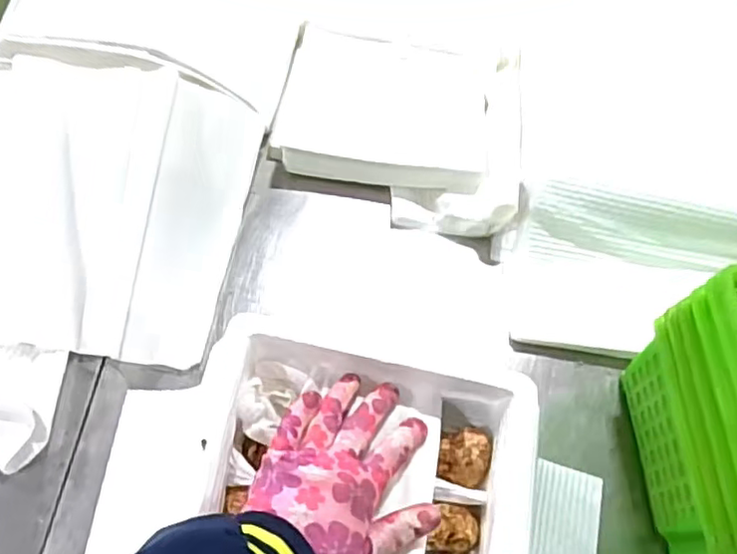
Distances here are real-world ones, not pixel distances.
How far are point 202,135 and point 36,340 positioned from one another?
0.781 feet

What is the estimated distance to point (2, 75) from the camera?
600 millimetres

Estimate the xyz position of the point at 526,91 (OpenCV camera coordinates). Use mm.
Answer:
(167, -197, 658)

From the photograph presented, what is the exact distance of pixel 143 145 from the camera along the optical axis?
1.893 feet

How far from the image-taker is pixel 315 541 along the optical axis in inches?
14.30

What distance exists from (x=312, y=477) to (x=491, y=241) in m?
0.336

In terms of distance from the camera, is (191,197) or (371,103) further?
(371,103)

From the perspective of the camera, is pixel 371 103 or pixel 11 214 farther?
pixel 371 103

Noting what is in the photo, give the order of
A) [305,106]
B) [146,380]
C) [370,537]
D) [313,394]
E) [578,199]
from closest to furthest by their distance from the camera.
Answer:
[370,537]
[313,394]
[146,380]
[578,199]
[305,106]

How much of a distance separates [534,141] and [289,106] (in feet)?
0.863

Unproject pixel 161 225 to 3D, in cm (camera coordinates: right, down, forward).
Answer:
(-19.0, -4.7, 57.0)

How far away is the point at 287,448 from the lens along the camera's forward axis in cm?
41.7

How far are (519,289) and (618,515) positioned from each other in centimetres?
22.0

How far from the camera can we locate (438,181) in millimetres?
645

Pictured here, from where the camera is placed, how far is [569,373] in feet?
1.919

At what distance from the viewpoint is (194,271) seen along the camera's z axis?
579mm

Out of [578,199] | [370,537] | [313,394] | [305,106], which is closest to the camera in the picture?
[370,537]

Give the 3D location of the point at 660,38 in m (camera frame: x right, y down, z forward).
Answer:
(0.339, -0.277, 0.719)

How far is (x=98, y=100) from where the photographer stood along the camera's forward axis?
1.920ft

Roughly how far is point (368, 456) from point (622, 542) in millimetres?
259

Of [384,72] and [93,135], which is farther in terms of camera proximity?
[384,72]

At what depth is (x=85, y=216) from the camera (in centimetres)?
56.6

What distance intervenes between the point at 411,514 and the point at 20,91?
20.56 inches
